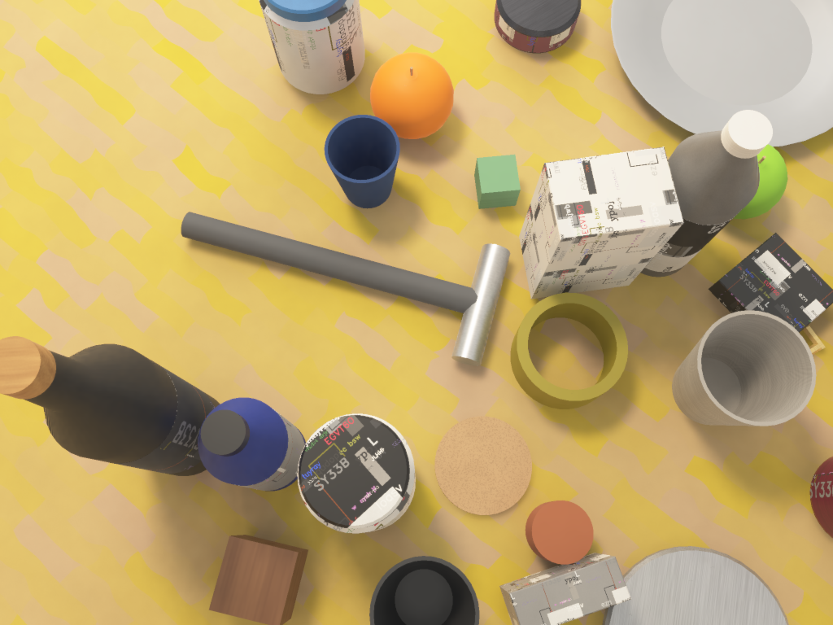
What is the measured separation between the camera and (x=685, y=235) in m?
0.612

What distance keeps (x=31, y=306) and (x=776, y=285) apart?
0.686m

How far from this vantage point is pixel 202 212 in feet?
2.397

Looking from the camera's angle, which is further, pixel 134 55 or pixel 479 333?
pixel 134 55

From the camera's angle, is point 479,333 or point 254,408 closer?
point 254,408

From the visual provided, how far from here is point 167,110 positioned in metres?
0.761

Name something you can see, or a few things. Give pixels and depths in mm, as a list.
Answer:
- box (775,285): 680 mm
- block (497,181): 698 mm

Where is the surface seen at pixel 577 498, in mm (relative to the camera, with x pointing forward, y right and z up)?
(657, 140, -162)

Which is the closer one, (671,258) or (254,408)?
(254,408)

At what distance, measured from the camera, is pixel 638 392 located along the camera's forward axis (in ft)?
2.236

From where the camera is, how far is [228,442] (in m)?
0.501

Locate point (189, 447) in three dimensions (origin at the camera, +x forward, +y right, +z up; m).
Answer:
(0.579, -0.174, -0.103)

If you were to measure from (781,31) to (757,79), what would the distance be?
0.064m

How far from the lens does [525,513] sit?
0.654 meters

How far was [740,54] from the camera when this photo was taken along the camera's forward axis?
770mm

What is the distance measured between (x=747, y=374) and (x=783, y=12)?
395 mm

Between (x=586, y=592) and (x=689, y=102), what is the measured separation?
0.479 meters

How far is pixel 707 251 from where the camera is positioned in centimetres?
71.7
